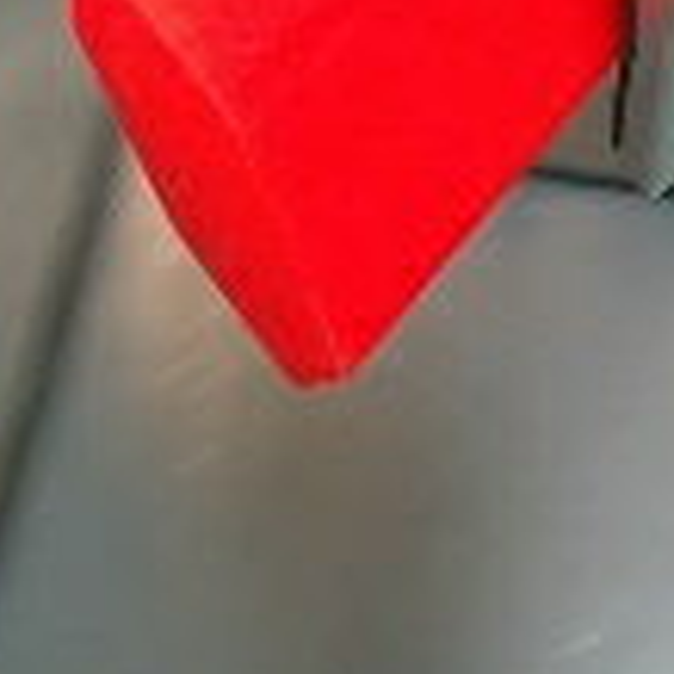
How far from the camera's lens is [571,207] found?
1.061 feet

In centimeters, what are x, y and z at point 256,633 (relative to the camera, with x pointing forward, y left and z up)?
(28.1, 2.1, -6.0)

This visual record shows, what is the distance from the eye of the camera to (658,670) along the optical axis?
267 millimetres

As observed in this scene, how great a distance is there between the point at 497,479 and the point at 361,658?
0.180ft

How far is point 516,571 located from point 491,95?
18.2cm

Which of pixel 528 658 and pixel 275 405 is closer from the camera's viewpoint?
pixel 528 658

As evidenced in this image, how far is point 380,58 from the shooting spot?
104mm

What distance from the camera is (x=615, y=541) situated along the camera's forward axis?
11.07 inches

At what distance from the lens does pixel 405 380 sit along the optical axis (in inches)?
12.01

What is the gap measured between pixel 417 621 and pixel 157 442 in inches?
3.46

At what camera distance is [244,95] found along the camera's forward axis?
9.9 centimetres

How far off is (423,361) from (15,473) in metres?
0.12

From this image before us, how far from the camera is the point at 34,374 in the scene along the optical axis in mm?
312

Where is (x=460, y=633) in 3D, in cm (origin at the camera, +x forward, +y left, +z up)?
(27.6, -3.5, -6.1)

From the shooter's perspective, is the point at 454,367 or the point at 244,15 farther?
the point at 454,367

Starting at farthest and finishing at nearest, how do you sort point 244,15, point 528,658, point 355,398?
point 355,398 → point 528,658 → point 244,15

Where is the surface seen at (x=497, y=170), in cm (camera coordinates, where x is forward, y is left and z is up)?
(12.3, -2.1, 1.6)

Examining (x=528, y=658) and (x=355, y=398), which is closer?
(x=528, y=658)

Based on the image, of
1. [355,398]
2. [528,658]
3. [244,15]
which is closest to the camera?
[244,15]

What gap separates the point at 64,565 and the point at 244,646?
55 millimetres

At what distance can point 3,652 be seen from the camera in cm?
28.6

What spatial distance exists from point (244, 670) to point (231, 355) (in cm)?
7.3

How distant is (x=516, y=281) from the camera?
0.32 m
